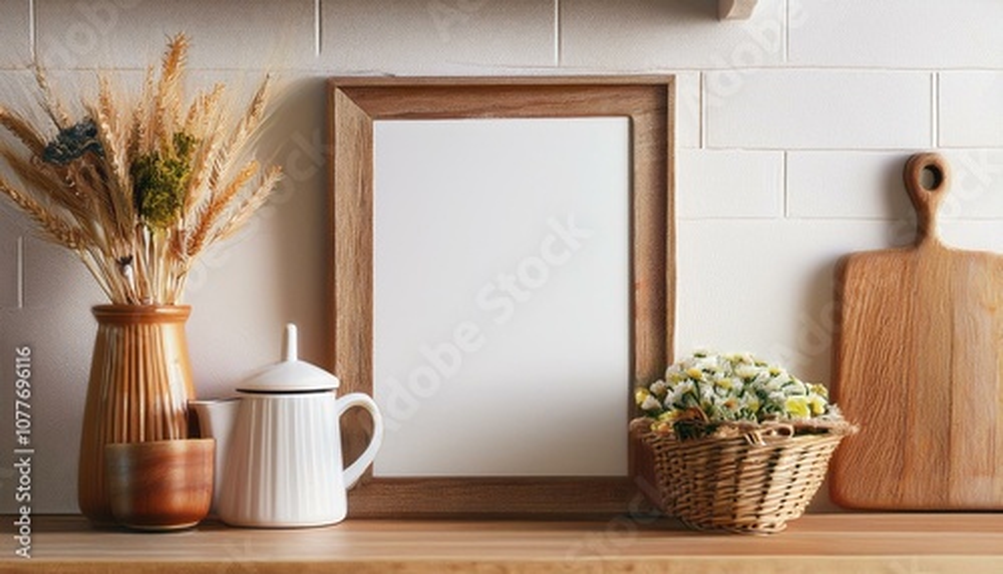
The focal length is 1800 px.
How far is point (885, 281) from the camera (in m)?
1.76
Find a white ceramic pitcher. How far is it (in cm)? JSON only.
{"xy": [283, 446], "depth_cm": 165.9}
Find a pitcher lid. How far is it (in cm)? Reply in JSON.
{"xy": [289, 374], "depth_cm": 167.4}
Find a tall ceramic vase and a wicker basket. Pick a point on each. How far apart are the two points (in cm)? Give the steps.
Tall ceramic vase: pixel (133, 390), depth ≈ 166.7 cm
Wicker basket: pixel (739, 472), depth ≈ 160.1 cm
Difference across the image ≈ 55.6 cm
Depth difference = 166.7 − 160.1 = 6.6 cm
Distance = √(difference across the image² + depth difference²) = √(55.6² + 6.6²) = 56.0 cm
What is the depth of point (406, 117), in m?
1.77
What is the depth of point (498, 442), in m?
1.76
